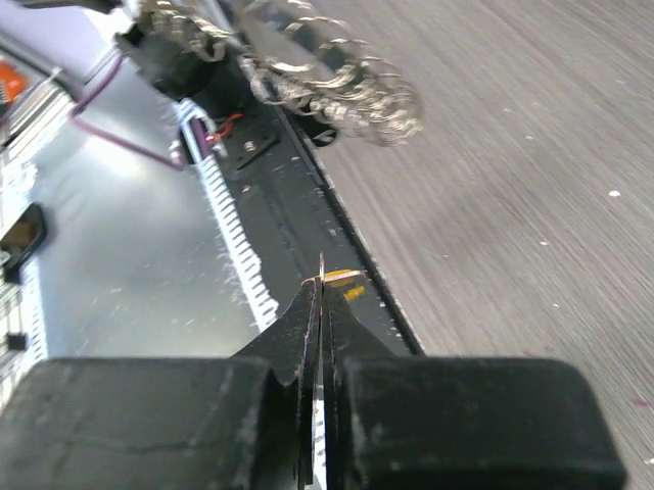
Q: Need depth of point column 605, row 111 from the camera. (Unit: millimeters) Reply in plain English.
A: About 317 millimeters.
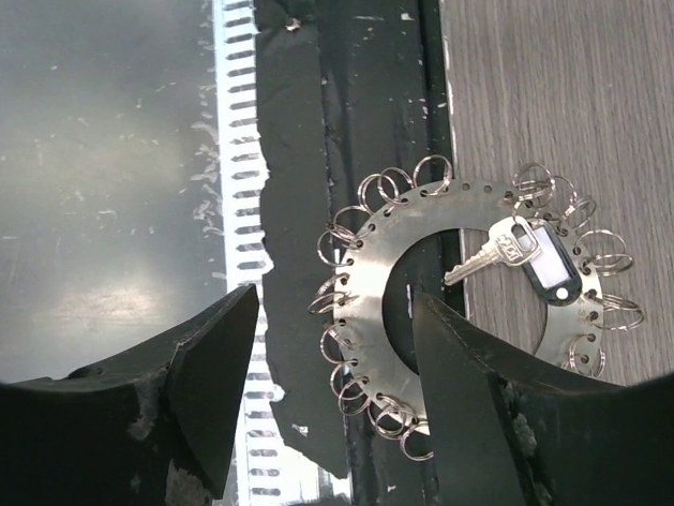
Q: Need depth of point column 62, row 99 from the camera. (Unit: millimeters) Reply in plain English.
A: About 285 millimeters.
